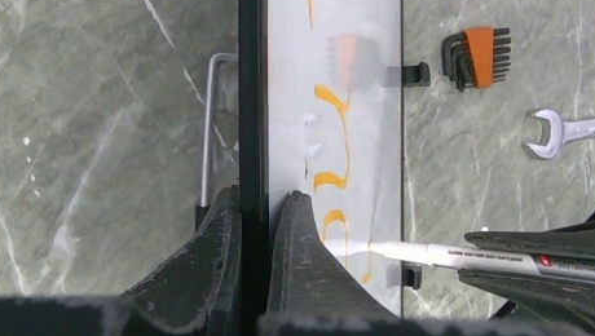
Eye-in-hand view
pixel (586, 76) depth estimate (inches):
22
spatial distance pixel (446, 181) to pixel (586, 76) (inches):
8
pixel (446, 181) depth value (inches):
18
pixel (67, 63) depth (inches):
12
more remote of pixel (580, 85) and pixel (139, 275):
pixel (580, 85)
